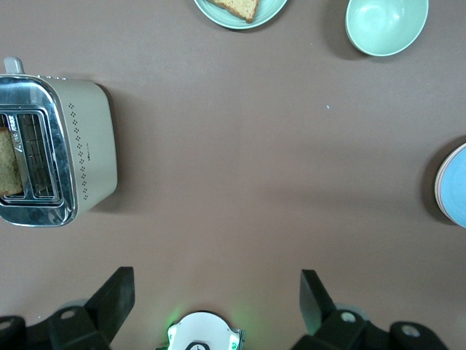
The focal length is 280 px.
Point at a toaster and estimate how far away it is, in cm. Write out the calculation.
Pixel: (57, 118)
Opposite edges: (58, 77), (58, 226)
Apparent size = 226 - 77 = 149 px
True size ~ 25.7 cm
Depth = focal length * true size / apparent size = 280 * 25.7 / 149 = 48.3 cm
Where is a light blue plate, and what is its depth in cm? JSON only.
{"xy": [238, 23], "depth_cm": 53.6}
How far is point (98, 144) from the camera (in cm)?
53.7
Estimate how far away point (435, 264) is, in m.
0.651
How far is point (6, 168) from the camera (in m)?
0.458
